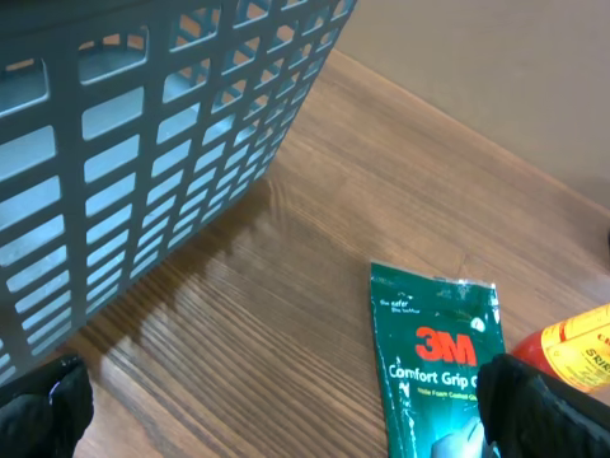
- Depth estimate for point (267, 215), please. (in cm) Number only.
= 41.9
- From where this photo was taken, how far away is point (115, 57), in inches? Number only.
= 17.1
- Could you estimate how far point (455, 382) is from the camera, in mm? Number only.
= 352
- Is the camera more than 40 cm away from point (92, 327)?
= No.
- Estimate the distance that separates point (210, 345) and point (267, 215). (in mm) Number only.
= 149
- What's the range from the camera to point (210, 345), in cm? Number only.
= 31.9
